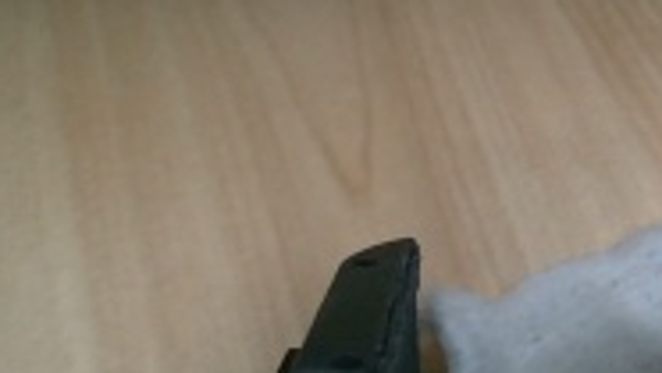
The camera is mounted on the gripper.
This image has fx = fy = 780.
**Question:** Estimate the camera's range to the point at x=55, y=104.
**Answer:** Close to 13.8 cm.

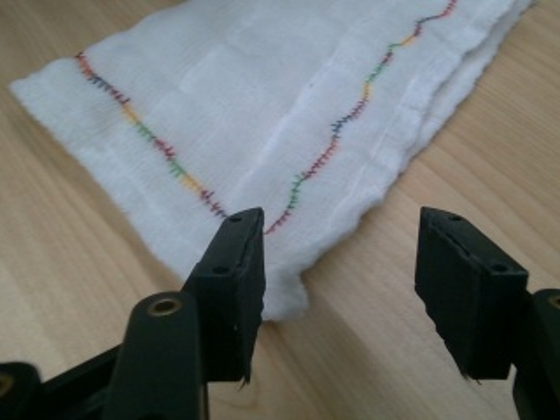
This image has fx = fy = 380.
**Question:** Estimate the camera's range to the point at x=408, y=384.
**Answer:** Close to 12.2 cm.

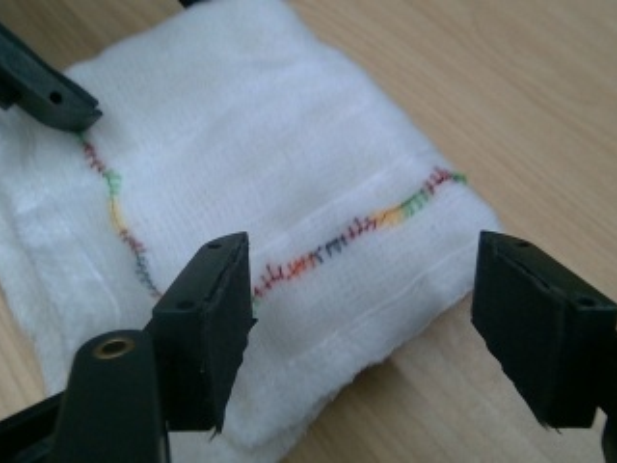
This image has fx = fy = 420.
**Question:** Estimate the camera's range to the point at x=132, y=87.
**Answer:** Close to 13.9 cm.

